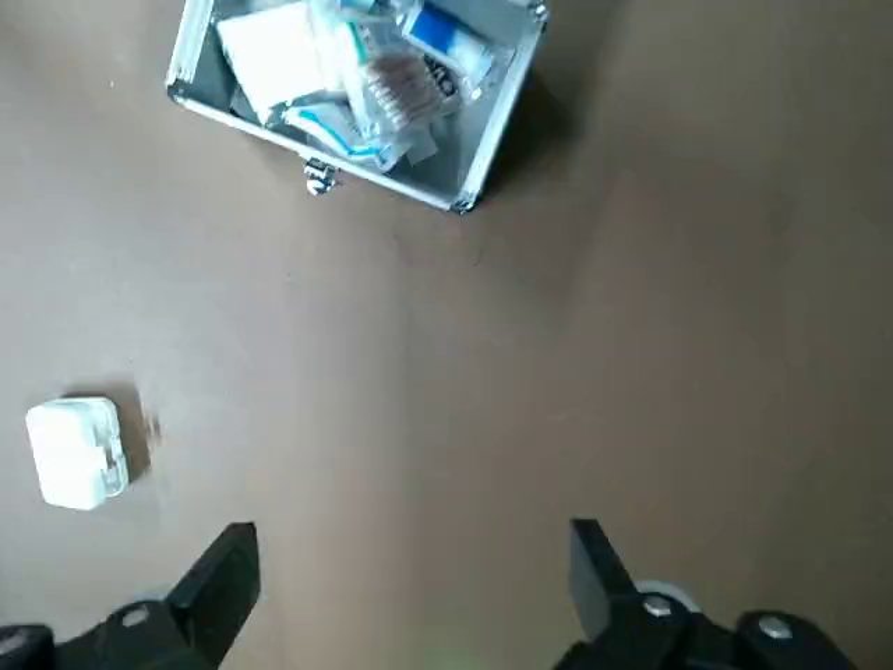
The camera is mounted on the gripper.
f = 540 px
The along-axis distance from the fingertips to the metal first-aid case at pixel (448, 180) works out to 38.7 cm.
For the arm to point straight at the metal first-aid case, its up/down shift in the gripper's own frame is 16.2 cm up.
